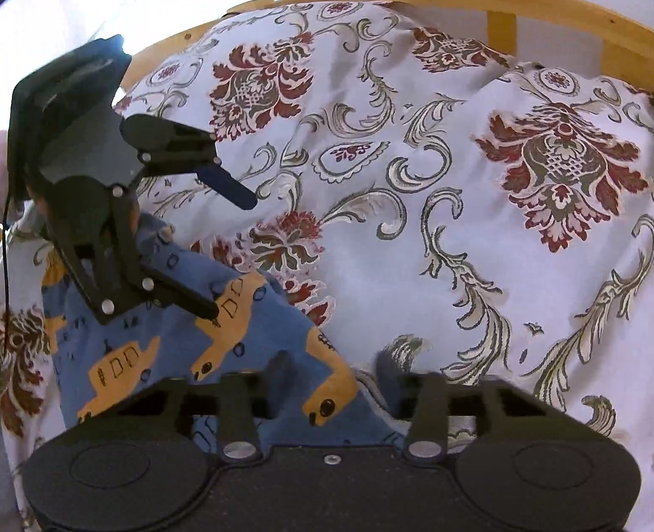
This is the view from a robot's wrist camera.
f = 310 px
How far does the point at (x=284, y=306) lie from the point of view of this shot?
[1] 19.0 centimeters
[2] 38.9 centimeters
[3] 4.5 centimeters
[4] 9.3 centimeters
1
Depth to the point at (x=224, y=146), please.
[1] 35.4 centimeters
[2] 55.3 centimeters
1
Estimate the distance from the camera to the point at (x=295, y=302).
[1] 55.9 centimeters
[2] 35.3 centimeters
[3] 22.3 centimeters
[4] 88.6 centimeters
3
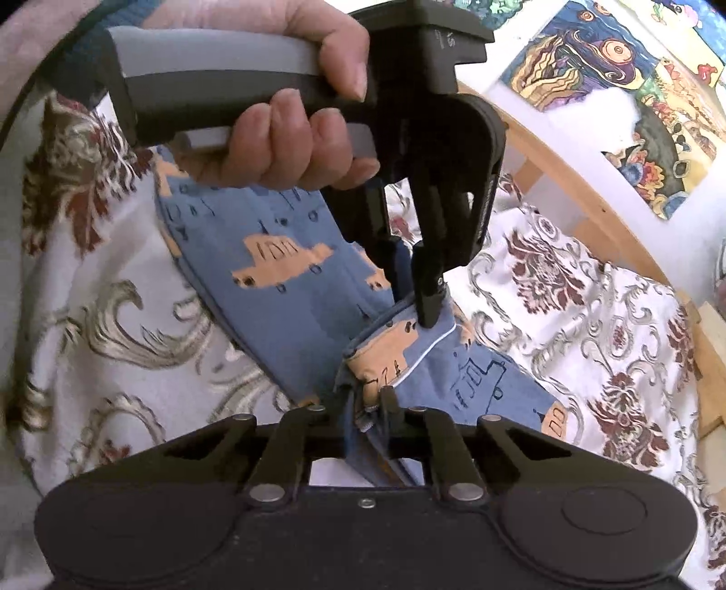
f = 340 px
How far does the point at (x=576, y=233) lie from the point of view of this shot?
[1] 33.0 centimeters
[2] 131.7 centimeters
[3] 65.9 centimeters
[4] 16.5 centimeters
3
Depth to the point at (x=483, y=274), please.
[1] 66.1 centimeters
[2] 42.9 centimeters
2
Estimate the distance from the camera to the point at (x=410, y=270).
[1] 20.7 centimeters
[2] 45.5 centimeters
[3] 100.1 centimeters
1
